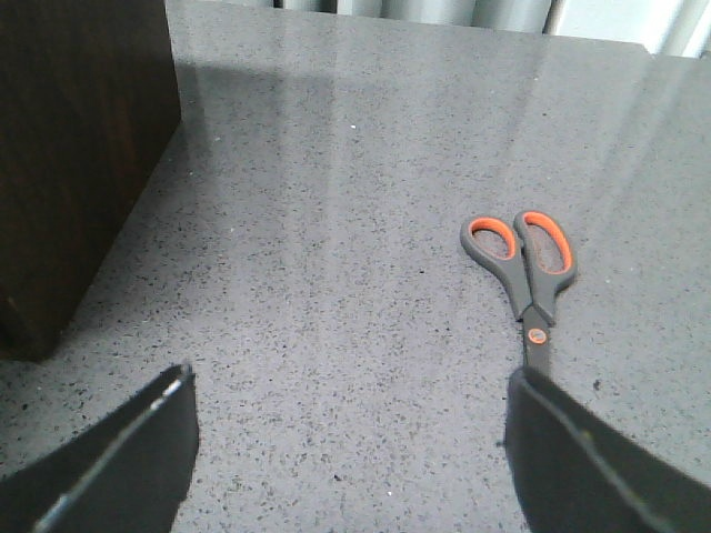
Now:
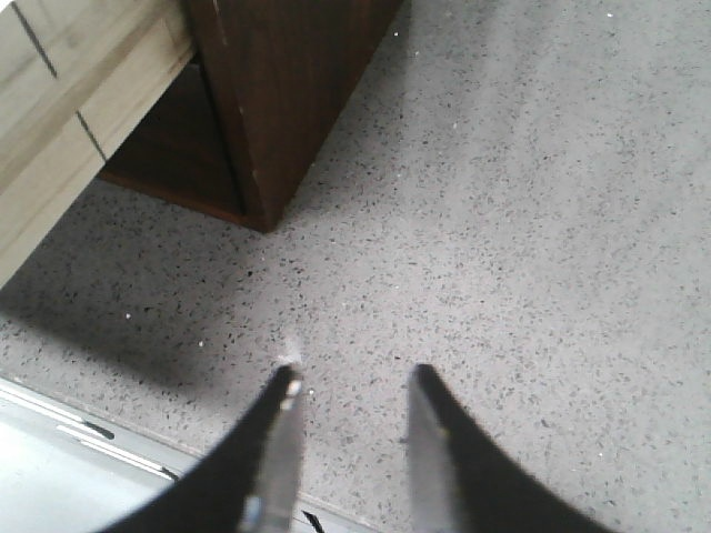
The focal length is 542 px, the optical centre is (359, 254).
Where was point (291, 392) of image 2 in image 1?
on the gripper
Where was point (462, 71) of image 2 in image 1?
[234, 184]
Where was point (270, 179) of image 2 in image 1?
[34, 304]
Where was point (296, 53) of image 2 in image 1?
[43, 183]
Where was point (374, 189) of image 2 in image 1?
[158, 298]
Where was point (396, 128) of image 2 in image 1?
[175, 239]
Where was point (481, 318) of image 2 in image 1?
[271, 395]
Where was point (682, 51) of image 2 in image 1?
[412, 147]
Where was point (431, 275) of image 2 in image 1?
[220, 366]
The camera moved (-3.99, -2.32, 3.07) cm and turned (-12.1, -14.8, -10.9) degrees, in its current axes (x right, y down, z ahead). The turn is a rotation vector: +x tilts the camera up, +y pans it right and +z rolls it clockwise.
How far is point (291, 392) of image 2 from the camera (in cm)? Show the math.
Same point in image 1: it moves with the camera, so can't triangulate
Estimated depth ≈ 9.9 cm
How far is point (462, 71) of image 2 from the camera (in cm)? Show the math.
Same point in image 1: (234, 184)
Lens distortion: small
Corrected for the turn = (234, 184) rotated by (12.1, 14.8, 10.9) degrees = (400, 56)
Disparity in x = 400 - 462 = -62 px
Pixels from centre = 400 - 359 = 41 px
Depth = (focal length · move right - pixels from centre · move ahead) / disparity = (542 · (-3.99) - 41 · 3.07) / (-62) = (-2162.58 - 125.87) / (-62) = -2288.45 / (-62) = 36.9 cm
